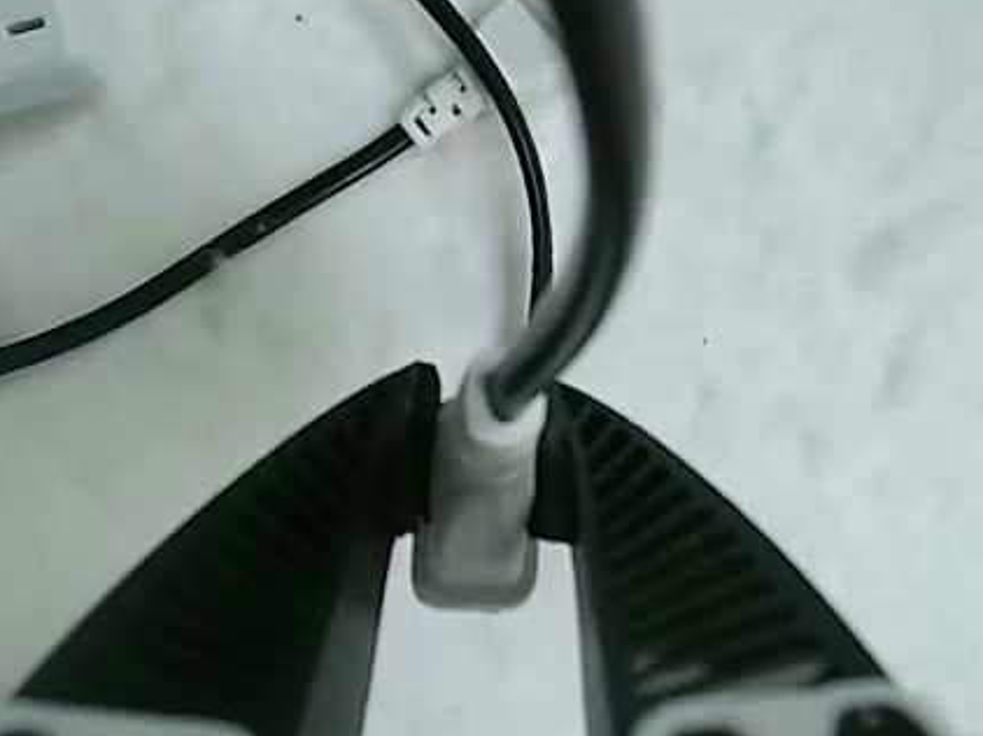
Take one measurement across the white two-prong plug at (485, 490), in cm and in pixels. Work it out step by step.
Actual size ~ 1.2 cm
Edge pixels: (432, 483), (531, 497)
Size in pixels = sqrt((531 - 432)**2 + (497 - 483)**2) = 100 px
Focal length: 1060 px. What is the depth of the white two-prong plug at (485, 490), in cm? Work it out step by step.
Distance = focal length * actual size / size in pixels = 1060 * 1.2 / 100 = 12.7 cm
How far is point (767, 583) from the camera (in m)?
0.096
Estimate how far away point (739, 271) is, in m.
0.210
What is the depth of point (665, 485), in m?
0.115
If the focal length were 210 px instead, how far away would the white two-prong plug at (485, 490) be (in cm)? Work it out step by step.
Distance = focal length * actual size / size in pixels = 210 * 1.2 / 100 = 2.5 cm
